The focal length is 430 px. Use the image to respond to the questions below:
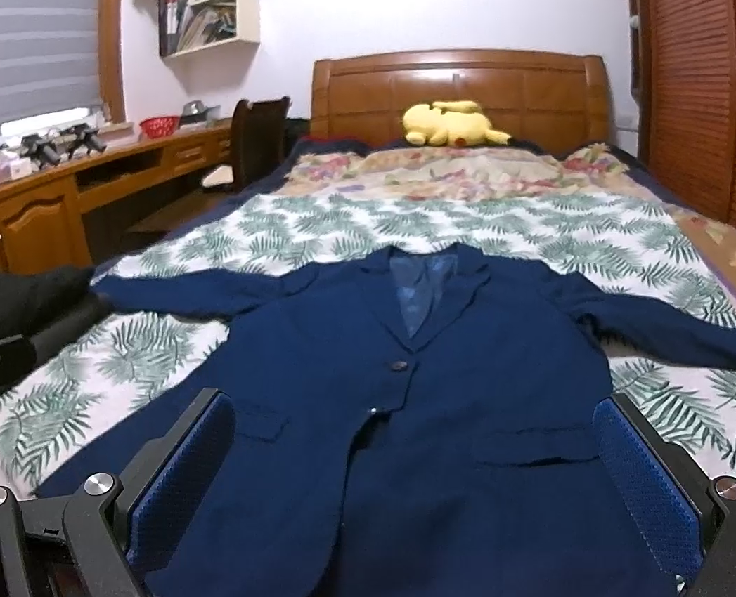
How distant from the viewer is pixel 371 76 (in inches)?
75.58

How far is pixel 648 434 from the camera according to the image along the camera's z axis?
79 millimetres

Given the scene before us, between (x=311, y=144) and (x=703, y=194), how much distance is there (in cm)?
160.9

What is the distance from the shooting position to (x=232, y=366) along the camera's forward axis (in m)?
0.489

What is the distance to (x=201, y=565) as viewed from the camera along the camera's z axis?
0.242 meters

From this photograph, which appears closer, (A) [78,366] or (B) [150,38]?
(A) [78,366]

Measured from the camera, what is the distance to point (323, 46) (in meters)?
1.967

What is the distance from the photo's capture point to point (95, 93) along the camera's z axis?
5.365 feet

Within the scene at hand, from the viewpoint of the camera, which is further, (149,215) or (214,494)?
(149,215)

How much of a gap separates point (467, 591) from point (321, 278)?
56.6 cm

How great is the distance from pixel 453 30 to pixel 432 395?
6.542 ft

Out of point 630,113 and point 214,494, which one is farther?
point 630,113

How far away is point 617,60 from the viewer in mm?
1628

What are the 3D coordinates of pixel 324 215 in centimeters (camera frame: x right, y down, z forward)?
(-11.2, -20.8, 108.3)

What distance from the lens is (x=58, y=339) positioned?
0.550m

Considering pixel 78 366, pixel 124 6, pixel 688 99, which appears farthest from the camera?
pixel 124 6

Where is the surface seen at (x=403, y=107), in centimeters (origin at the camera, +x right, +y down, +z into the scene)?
(15.7, -90.4, 190.3)

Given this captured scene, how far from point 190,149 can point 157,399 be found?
172.2 cm

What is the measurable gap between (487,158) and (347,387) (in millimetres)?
1362

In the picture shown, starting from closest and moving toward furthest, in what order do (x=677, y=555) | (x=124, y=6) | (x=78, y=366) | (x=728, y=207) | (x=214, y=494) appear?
(x=677, y=555), (x=214, y=494), (x=78, y=366), (x=728, y=207), (x=124, y=6)

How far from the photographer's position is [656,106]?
51.01 inches

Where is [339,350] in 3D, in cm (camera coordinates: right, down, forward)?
(-3.4, 6.2, 51.4)

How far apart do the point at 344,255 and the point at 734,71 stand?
109.7cm
